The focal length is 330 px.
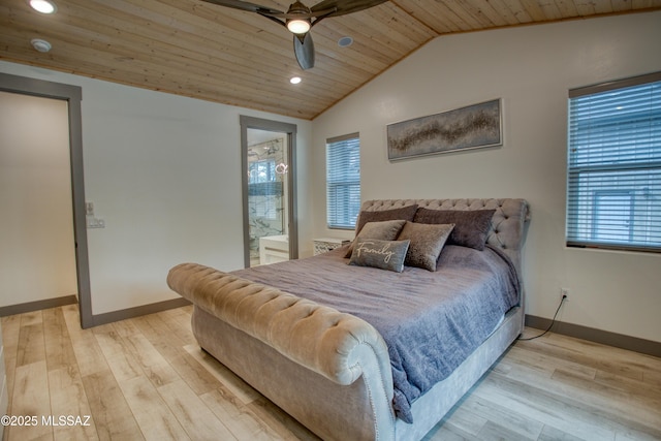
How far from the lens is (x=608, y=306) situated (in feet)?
8.95

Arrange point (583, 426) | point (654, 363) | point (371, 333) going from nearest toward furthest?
1. point (371, 333)
2. point (583, 426)
3. point (654, 363)

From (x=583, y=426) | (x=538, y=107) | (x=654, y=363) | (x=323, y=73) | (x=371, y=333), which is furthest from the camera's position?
(x=323, y=73)

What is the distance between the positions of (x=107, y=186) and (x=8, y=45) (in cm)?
135

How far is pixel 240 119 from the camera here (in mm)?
4371

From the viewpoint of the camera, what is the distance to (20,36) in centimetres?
264

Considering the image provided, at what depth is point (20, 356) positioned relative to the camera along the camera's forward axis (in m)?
2.70

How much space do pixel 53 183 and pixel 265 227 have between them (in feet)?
9.96

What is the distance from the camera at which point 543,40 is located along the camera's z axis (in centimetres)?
293

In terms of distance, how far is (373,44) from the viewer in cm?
358

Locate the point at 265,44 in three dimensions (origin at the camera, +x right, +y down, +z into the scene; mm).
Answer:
(-651, -1770, 3291)

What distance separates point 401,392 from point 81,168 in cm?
355

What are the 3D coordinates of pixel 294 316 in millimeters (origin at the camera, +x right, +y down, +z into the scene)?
(-170, 459, 1560)

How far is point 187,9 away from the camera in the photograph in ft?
8.79

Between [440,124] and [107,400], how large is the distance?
12.4 ft

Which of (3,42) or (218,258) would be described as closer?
(3,42)

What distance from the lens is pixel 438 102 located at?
3662mm

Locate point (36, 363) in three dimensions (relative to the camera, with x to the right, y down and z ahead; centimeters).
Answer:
(-233, 113, 259)

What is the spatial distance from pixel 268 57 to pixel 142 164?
71.7 inches

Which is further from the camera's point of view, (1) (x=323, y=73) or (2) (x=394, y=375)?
(1) (x=323, y=73)

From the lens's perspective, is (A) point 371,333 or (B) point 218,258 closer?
(A) point 371,333

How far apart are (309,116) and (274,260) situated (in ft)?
8.19

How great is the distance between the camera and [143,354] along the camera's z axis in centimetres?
273
